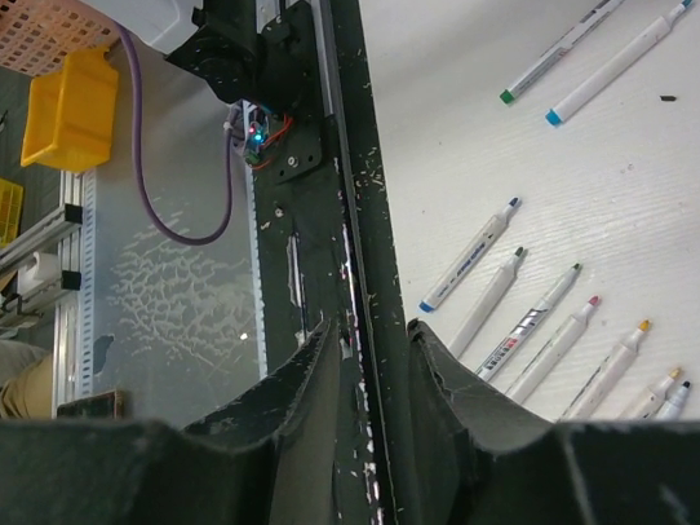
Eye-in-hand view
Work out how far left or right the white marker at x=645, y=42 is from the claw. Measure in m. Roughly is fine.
0.18 m right.
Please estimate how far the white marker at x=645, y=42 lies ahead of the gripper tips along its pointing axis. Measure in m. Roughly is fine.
0.25 m.
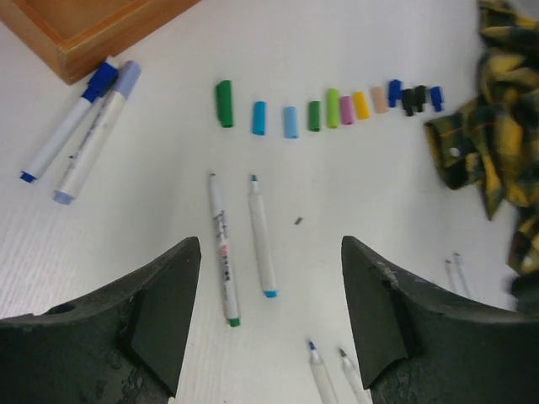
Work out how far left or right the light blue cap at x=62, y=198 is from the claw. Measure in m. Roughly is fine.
0.14 m left.
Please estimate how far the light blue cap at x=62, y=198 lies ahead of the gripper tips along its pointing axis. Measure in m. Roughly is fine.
0.07 m.
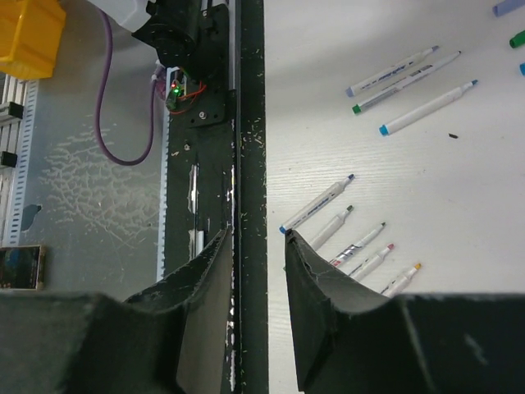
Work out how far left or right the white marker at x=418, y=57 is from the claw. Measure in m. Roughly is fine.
0.19 m right.
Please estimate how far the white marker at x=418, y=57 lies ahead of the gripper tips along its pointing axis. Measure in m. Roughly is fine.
0.28 m.
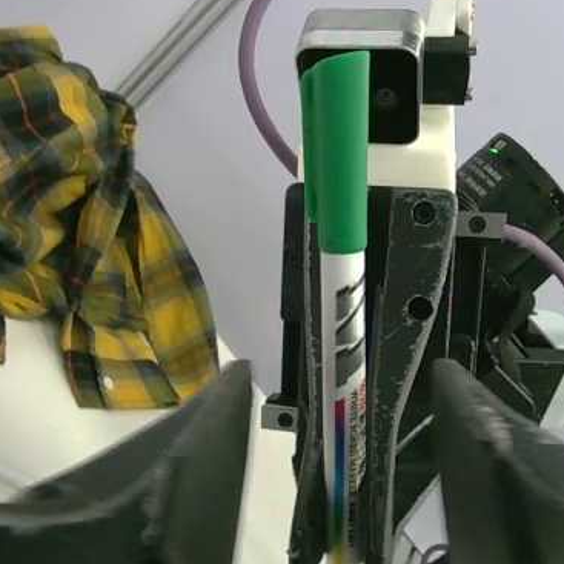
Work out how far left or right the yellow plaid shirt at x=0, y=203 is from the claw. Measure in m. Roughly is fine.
0.27 m left.
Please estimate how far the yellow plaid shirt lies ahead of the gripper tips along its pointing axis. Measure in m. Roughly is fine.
0.28 m.
